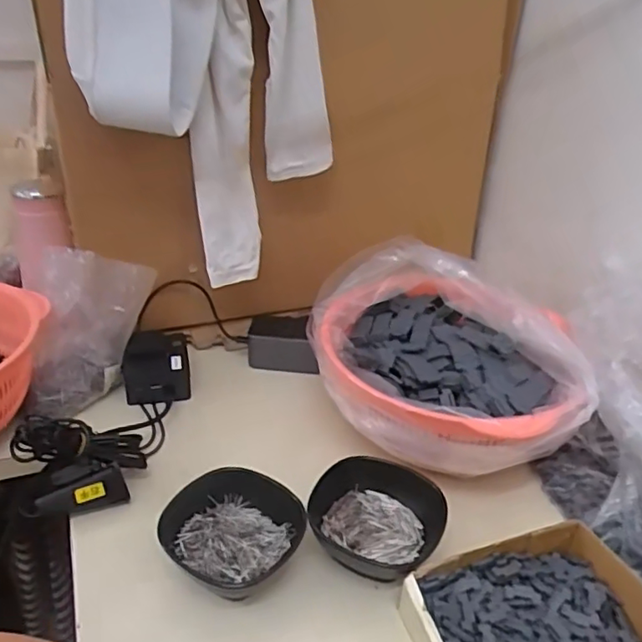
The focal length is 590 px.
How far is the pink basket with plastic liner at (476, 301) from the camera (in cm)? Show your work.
Edges: (321, 289), (568, 439)
Physical span ≈ 29.3 cm
Apparent span = √((568 - 321)² + (439 - 289)²) = 289 px
Depth = focal length · physical span / apparent span = 590 · 29.3 / 289 = 59.8 cm
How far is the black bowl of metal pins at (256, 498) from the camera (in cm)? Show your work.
Edges: (275, 480), (193, 578)
Physical span ≈ 10.6 cm
Apparent span = √((275 - 193)² + (578 - 480)²) = 128 px
Depth = focal length · physical span / apparent span = 590 · 10.6 / 128 = 48.9 cm
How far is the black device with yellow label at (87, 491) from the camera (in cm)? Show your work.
Edges: (35, 508), (125, 482)
Physical span ≈ 8.4 cm
Apparent span = √((125 - 35)² + (508 - 482)²) = 94 px
Depth = focal length · physical span / apparent span = 590 · 8.4 / 94 = 52.7 cm
